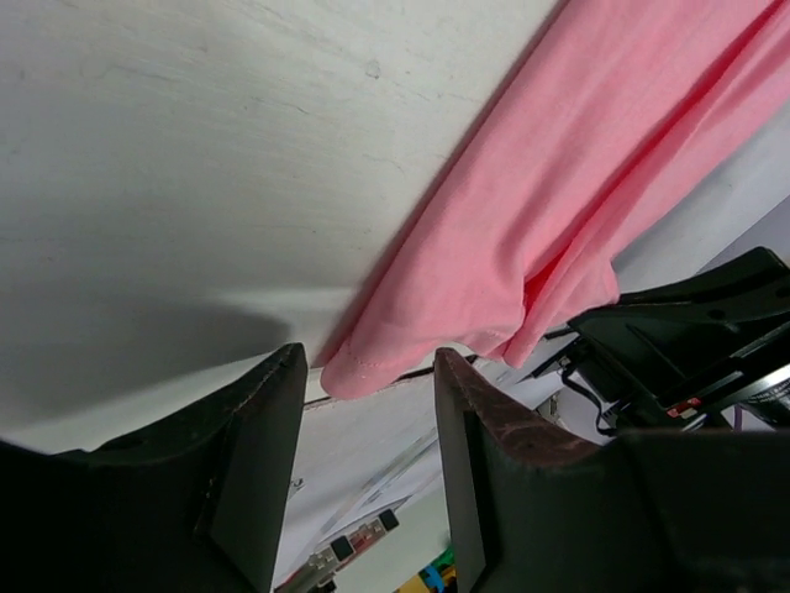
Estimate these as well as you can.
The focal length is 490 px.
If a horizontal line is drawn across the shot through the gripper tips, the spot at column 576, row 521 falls below it.
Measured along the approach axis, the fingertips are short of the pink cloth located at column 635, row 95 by 0.06 m.
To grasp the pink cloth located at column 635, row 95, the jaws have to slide right.
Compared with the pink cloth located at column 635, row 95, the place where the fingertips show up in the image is lower.
